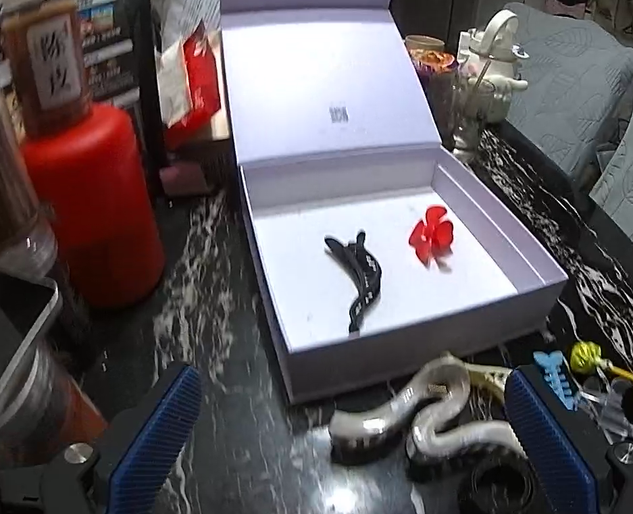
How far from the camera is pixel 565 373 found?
275mm

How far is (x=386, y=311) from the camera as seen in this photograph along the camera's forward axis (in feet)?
1.075

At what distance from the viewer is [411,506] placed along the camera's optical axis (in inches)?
8.38

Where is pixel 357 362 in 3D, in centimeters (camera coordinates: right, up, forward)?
(2.6, -6.7, 25.8)

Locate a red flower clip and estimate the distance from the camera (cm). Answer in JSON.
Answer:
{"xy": [430, 236], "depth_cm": 36.9}

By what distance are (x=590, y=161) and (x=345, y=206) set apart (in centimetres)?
58.5

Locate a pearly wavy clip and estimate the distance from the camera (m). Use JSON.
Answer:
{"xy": [419, 419], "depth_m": 0.224}

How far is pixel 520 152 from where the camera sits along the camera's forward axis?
559mm

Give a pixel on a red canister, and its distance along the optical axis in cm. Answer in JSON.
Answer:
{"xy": [98, 213], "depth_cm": 26.7}

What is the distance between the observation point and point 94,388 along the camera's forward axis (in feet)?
0.883

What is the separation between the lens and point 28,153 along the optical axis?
0.230m

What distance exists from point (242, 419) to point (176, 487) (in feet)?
0.215

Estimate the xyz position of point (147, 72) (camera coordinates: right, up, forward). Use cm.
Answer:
(-16.8, 17.8, 35.3)

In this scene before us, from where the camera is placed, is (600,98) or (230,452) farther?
(600,98)

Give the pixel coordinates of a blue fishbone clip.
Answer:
[557, 385]

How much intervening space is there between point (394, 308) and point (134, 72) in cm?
32.0

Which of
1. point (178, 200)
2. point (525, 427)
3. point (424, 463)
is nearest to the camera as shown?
point (525, 427)

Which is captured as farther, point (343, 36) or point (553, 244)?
point (343, 36)

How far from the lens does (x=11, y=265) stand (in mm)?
202

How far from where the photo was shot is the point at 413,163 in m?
0.437

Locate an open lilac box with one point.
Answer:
[544, 277]

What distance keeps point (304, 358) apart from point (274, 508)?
0.312 feet

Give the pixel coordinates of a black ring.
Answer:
(496, 493)
